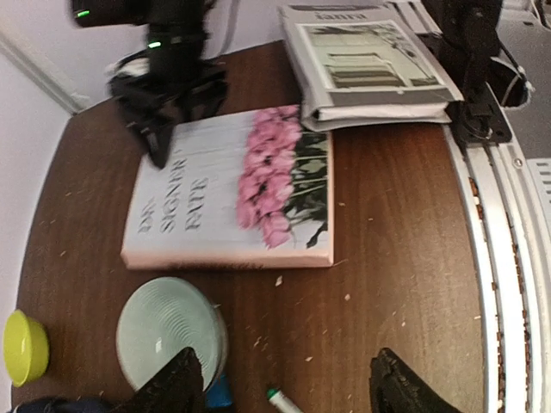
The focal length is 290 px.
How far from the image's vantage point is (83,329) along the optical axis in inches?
11.97

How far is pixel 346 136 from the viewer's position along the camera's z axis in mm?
303

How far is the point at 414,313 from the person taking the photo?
0.220 metres

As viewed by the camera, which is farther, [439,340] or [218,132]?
[218,132]

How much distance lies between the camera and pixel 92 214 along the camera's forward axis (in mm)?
374

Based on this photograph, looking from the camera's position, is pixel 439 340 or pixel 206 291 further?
pixel 206 291

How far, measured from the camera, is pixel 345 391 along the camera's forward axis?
0.692 feet

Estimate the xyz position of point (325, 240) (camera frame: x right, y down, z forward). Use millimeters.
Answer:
(33, 20, 226)

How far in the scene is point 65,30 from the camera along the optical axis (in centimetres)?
38.2

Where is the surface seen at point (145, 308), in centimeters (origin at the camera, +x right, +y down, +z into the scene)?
(-12.5, 8.5, 23.6)

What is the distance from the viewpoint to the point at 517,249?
0.691 ft

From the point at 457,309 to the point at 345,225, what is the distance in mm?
129

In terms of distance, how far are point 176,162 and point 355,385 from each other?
28.2cm

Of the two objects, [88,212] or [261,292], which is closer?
[261,292]

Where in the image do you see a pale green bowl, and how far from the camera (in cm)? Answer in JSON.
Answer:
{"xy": [168, 330], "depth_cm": 24.3}

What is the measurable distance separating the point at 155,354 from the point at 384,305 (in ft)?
0.692

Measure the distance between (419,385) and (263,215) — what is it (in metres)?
0.190

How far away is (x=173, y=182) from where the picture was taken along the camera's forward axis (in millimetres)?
288
